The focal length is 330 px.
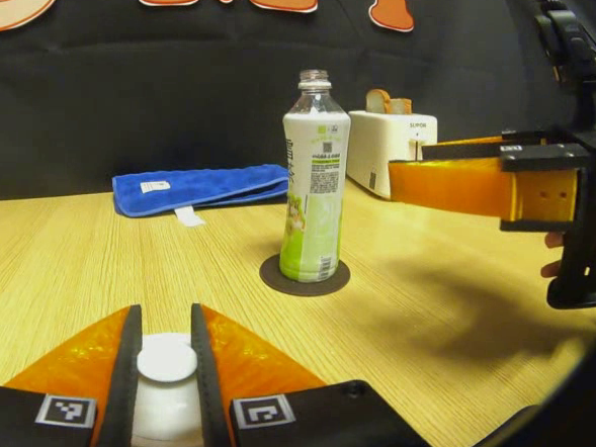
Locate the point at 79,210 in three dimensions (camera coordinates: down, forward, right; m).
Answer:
(-0.016, 0.471, -0.377)

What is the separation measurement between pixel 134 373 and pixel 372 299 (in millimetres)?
246

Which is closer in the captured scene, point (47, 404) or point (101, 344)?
point (47, 404)

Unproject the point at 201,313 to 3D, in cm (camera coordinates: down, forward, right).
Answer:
(4.8, 14.1, -4.1)

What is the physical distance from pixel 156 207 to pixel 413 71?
67.1 centimetres

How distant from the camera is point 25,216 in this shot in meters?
0.41

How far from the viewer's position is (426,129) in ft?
1.65

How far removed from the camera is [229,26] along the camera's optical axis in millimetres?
466

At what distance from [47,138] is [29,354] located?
1.596 feet

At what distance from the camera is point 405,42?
624 millimetres

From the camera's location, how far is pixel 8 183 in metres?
0.44

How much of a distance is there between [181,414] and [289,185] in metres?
0.24

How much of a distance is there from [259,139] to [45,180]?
443mm

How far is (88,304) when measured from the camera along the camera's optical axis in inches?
9.73

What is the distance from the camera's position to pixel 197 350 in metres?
0.11

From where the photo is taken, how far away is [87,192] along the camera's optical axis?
536mm

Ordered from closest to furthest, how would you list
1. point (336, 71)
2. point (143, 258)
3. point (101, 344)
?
point (101, 344) → point (143, 258) → point (336, 71)

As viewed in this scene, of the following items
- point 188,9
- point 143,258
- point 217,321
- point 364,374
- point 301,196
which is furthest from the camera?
point 188,9

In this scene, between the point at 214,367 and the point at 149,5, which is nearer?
the point at 214,367

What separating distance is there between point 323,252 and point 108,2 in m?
0.56

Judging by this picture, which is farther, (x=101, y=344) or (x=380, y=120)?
(x=380, y=120)

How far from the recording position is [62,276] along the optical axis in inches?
11.07

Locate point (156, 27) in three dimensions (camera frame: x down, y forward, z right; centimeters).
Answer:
(-38.6, 42.4, -21.4)
